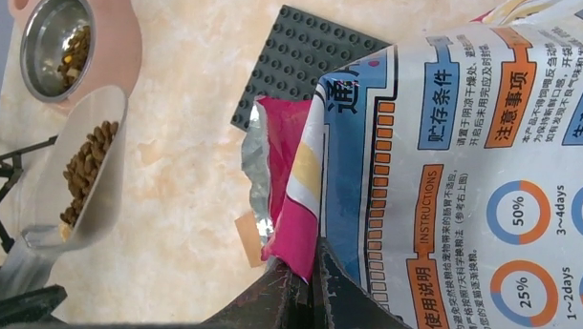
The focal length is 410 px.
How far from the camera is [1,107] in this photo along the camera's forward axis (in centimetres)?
64.8

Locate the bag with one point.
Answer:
[536,148]

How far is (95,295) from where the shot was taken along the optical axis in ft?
1.693

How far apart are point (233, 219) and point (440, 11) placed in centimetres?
27.2

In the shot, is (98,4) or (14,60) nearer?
(98,4)

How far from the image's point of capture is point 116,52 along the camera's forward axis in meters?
0.491

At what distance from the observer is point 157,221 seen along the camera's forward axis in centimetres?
47.5

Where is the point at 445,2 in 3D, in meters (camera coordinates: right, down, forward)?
(0.129, -0.135, 0.342)

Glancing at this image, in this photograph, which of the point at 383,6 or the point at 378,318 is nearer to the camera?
the point at 378,318

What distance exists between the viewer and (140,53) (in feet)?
1.677

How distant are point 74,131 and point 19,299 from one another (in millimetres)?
117

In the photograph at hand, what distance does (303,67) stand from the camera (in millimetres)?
391

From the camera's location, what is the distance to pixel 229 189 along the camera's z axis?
16.94 inches

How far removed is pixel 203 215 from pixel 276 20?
8.39 inches

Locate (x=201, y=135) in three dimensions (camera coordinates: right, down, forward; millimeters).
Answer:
(-96, -30, 456)

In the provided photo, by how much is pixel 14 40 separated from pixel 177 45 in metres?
0.324

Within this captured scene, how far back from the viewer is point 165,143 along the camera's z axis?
1.573 ft
